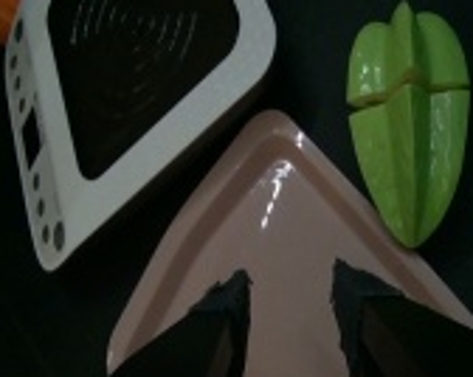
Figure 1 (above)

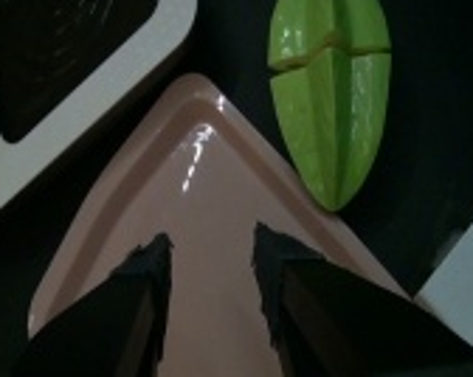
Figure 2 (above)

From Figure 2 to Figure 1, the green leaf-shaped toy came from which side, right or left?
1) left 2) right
1
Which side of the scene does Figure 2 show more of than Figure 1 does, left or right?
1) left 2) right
2
